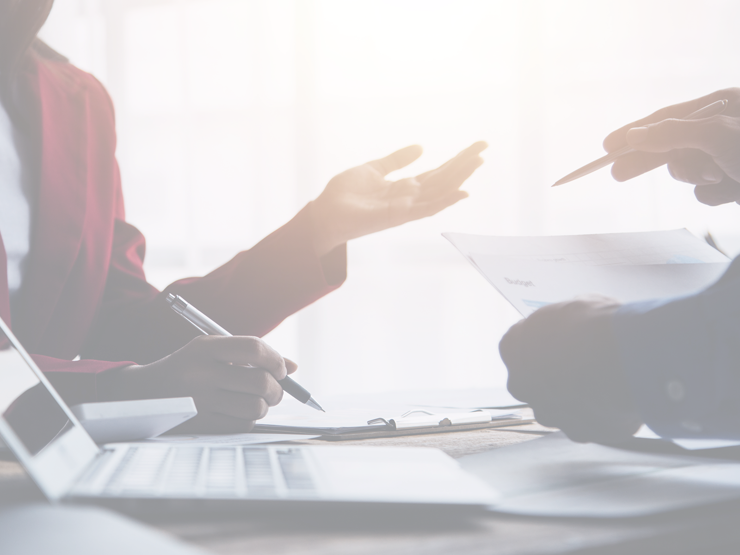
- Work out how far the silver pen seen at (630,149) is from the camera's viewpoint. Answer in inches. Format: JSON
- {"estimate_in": 23.7}
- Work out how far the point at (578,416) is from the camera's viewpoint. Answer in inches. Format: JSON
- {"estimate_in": 14.6}
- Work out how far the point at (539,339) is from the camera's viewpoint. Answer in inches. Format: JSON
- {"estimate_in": 15.0}
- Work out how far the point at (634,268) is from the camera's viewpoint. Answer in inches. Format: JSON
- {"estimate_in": 22.1}
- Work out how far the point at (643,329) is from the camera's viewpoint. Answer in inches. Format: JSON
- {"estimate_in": 13.8}
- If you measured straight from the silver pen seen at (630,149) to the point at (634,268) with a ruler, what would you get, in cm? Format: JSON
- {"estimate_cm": 9.1}
